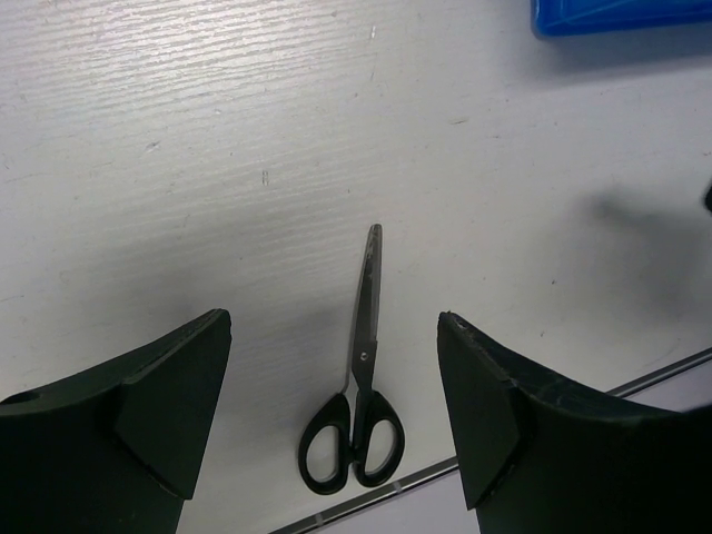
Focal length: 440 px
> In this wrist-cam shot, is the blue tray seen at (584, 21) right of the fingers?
Yes.
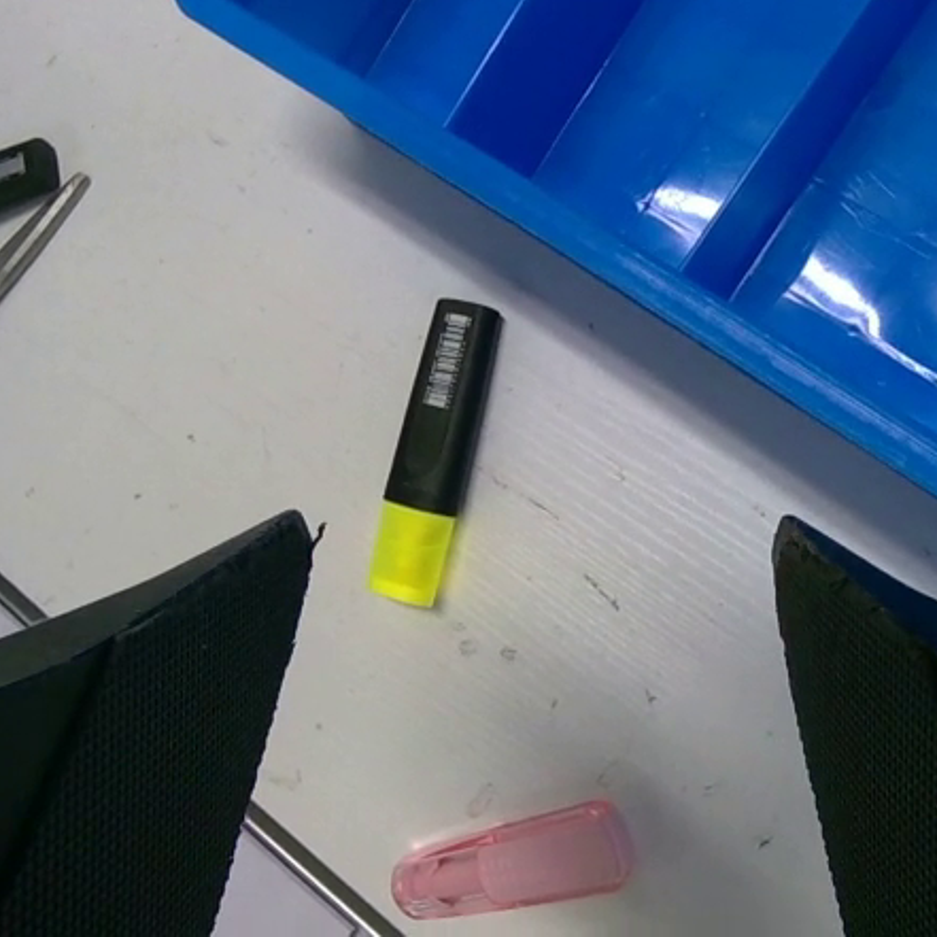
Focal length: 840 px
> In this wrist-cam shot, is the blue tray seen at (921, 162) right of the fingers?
Yes.
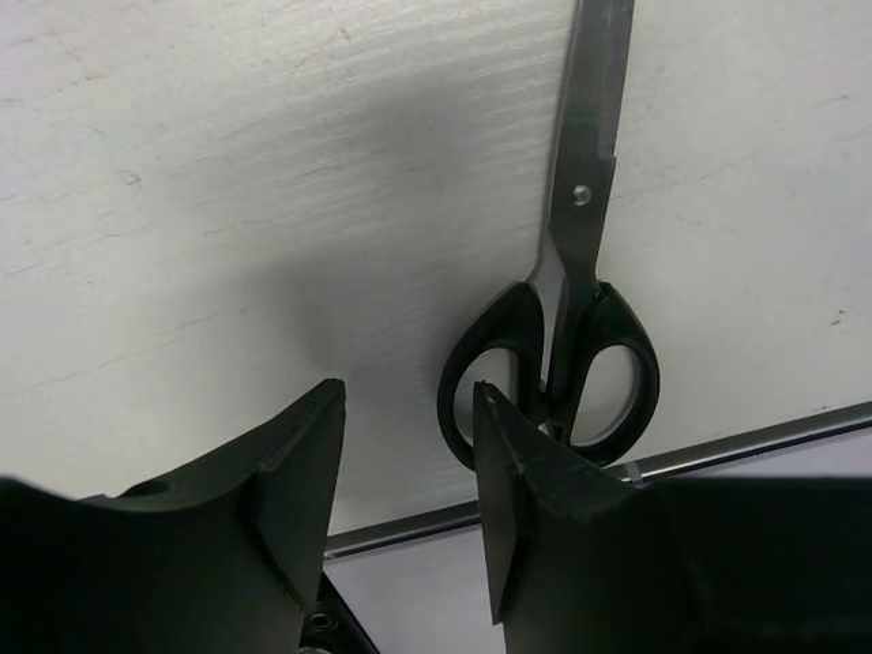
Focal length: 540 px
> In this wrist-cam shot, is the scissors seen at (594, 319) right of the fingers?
Yes.
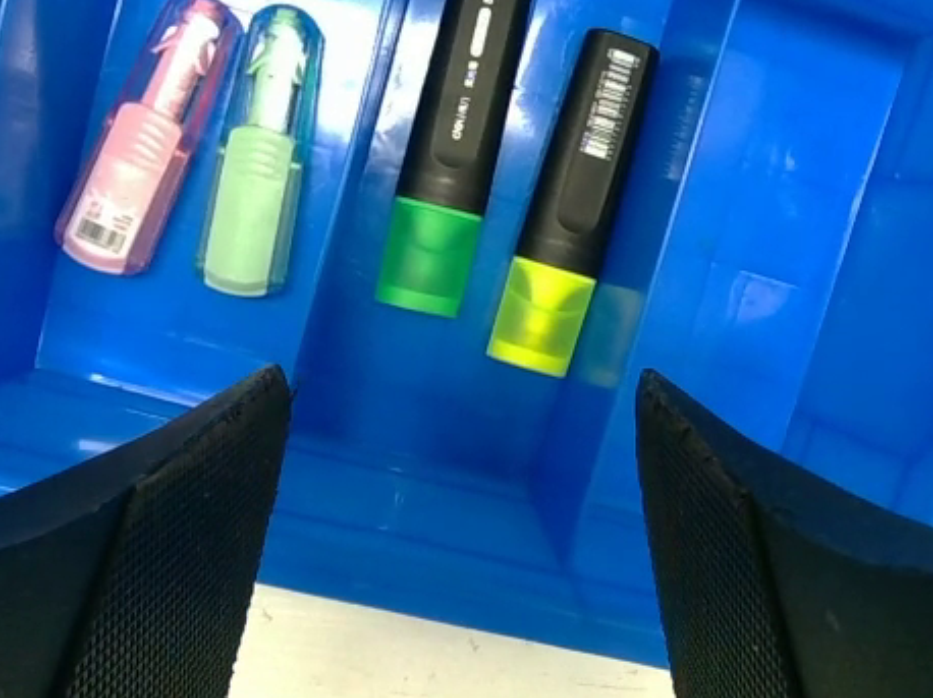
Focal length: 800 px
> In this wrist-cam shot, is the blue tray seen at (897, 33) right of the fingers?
Yes.
